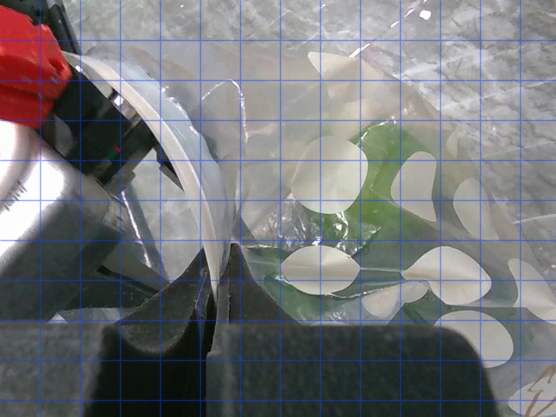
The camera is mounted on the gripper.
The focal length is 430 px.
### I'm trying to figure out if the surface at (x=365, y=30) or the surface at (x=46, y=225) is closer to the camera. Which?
the surface at (x=46, y=225)

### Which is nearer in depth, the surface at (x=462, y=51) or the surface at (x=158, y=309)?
the surface at (x=158, y=309)

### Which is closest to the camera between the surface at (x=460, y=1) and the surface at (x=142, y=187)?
the surface at (x=460, y=1)

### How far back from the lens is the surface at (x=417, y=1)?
~28.4 cm

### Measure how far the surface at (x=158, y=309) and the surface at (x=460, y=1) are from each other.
~27.5 cm

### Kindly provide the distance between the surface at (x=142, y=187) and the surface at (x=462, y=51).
~25.7 cm

